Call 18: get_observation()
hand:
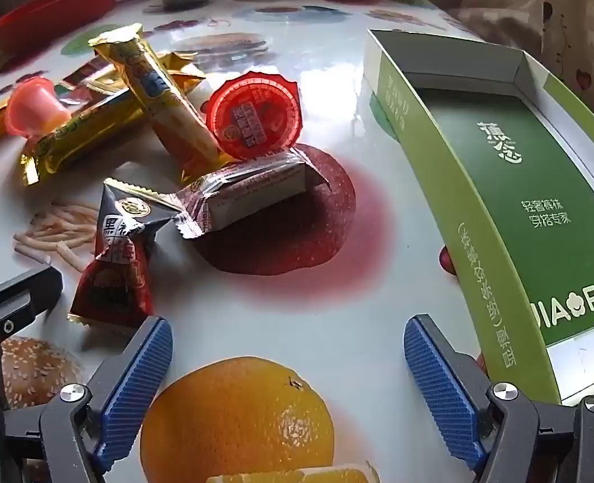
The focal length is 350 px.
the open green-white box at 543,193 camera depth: 6in.
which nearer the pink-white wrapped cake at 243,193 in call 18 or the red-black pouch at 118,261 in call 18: The red-black pouch.
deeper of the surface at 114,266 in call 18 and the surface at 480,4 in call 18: The surface at 480,4 in call 18.
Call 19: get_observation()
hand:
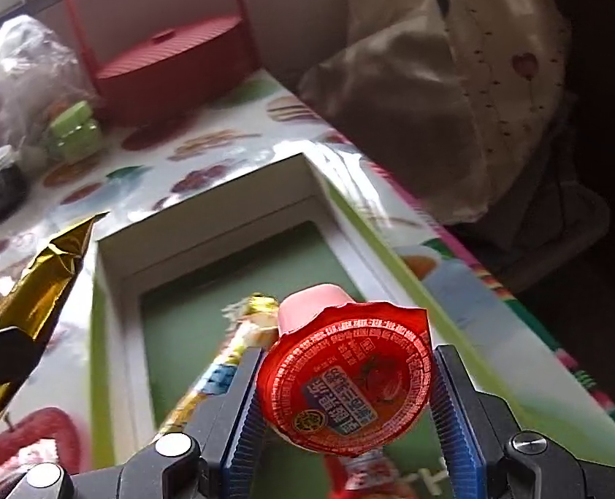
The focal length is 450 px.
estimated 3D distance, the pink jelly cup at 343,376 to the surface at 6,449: 9in.
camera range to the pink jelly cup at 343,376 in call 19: 4in.
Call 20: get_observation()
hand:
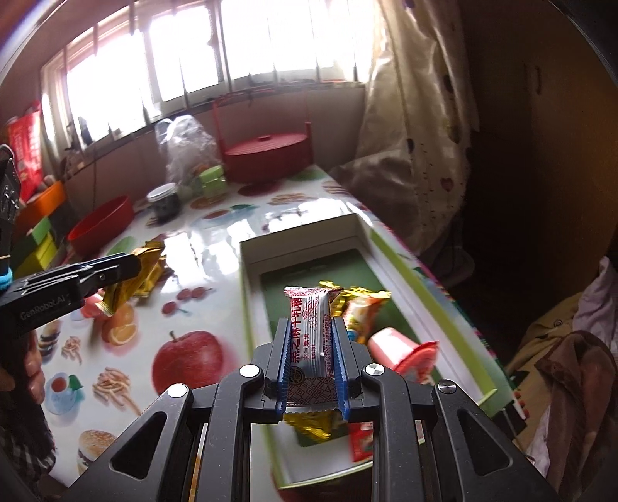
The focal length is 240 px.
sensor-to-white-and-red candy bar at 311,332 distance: 4in.
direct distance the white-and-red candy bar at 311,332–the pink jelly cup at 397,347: 3in.
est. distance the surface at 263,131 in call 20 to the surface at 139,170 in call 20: 16in.
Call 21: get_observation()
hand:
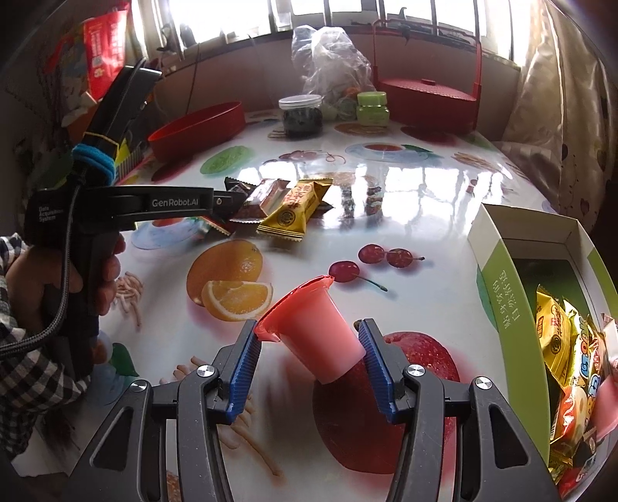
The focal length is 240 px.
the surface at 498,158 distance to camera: 10in.
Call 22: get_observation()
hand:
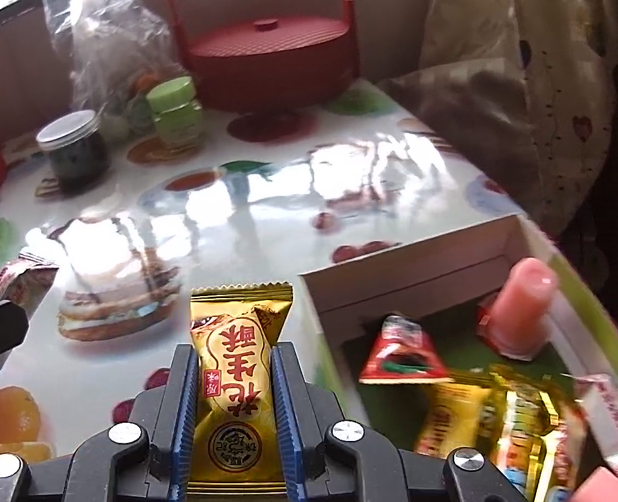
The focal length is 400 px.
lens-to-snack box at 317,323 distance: 7in.
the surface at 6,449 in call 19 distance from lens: 8in.
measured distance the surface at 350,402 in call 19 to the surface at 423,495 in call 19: 3in.
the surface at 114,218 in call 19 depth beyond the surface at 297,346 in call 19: 10in.
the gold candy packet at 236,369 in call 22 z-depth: 4in.
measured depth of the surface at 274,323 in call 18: 5in.
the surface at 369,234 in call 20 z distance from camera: 10in.
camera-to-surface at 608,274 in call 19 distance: 33in.
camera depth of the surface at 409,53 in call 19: 24in.
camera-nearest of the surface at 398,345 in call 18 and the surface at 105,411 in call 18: The surface at 105,411 in call 18.
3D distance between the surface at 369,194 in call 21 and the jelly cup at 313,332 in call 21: 6in.
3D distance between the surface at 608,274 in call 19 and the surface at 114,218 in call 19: 38in.
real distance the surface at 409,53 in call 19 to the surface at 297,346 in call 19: 24in.
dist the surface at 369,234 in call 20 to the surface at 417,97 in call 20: 21in.
